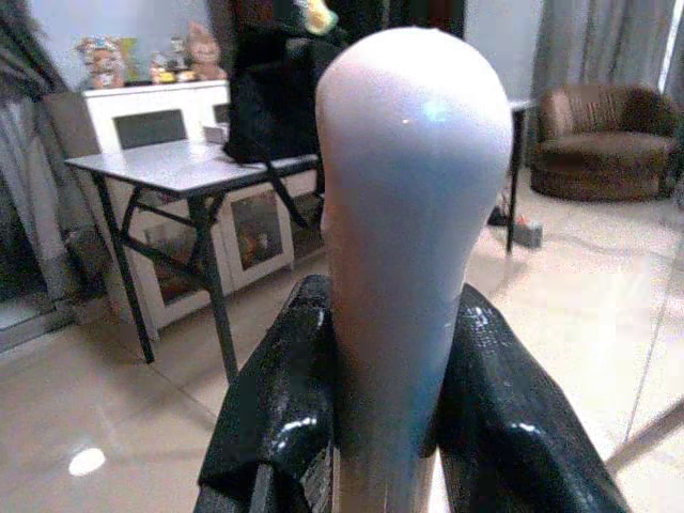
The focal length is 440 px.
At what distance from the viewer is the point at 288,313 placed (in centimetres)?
7.0

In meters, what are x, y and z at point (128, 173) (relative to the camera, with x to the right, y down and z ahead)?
(-0.461, -0.178, 0.919)

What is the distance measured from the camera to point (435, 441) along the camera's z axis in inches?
3.05

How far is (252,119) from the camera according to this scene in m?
0.897

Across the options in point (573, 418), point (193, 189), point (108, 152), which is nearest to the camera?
point (573, 418)

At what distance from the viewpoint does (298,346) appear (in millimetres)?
63

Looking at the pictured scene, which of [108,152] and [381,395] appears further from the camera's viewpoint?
[108,152]

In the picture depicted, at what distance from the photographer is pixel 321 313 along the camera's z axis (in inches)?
2.70

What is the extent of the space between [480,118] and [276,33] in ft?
2.993

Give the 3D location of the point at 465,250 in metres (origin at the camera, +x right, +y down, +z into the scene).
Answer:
(0.016, -0.001, 0.060)

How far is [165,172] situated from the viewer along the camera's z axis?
89.9 cm

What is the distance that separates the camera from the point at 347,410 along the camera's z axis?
0.242ft

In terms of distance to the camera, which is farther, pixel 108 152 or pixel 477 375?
pixel 108 152

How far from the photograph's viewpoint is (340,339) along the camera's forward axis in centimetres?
6.9

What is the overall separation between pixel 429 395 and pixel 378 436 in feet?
0.039

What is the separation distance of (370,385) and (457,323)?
18 millimetres

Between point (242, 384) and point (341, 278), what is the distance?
2.1cm
